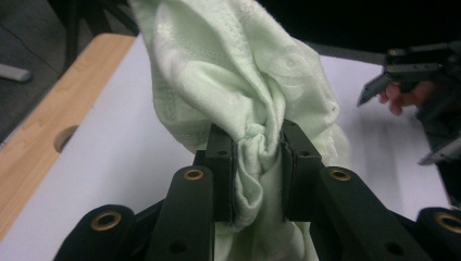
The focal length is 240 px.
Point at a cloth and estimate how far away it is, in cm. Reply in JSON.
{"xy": [239, 109], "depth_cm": 9.7}
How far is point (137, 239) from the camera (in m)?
0.06
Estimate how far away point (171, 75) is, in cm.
9.4
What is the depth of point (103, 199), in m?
0.28
